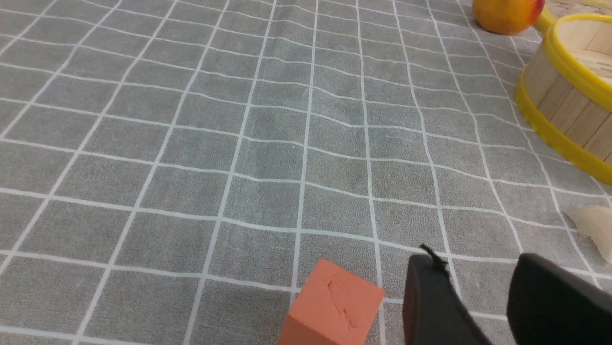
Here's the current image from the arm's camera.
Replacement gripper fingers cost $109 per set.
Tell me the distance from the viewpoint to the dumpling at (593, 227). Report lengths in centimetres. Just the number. 32.0
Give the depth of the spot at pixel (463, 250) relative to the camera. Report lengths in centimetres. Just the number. 27.7
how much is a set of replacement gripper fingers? $109 per set
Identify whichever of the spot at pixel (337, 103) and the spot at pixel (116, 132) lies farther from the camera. spot at pixel (337, 103)
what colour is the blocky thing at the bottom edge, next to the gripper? It's orange-red.
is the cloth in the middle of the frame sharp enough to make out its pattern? Yes, pattern is clear
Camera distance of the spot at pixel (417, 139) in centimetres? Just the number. 35.5
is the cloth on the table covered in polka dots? No, the cloth has a grid of lines, not polka dots.
